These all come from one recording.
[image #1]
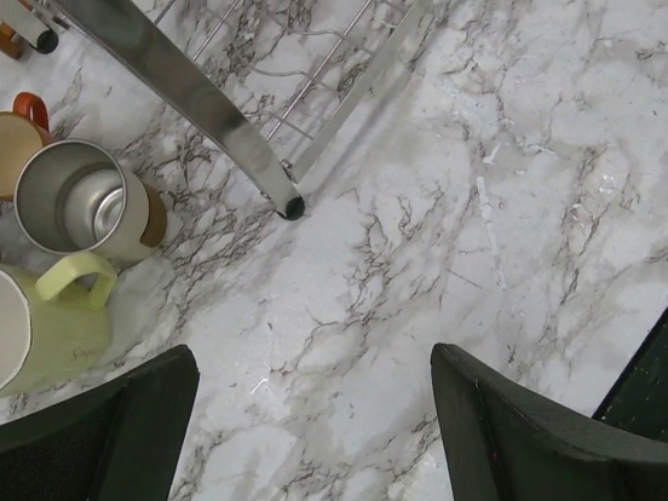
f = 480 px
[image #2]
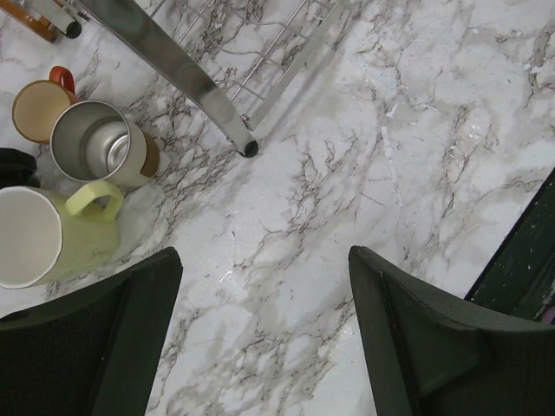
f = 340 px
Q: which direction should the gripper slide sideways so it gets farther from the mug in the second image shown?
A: right
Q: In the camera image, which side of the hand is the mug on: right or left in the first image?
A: left
